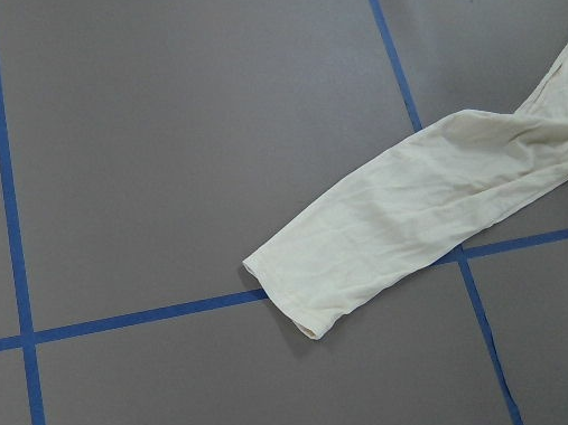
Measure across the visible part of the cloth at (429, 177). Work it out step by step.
Physical size ≈ 11.3 cm
Edges: (405, 139), (467, 236)
Apparent size = √((467 - 405)² + (236 - 139)²) = 115 px
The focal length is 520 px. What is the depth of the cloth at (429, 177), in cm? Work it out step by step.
Distance = focal length × physical size / apparent size = 520 × 11.3 / 115 = 51.1 cm
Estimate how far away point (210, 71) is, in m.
0.51
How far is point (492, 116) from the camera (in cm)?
52.9
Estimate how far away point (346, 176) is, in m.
0.51
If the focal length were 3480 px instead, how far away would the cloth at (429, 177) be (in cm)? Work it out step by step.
Distance = focal length × physical size / apparent size = 3480 × 11.3 / 115 = 341.9 cm
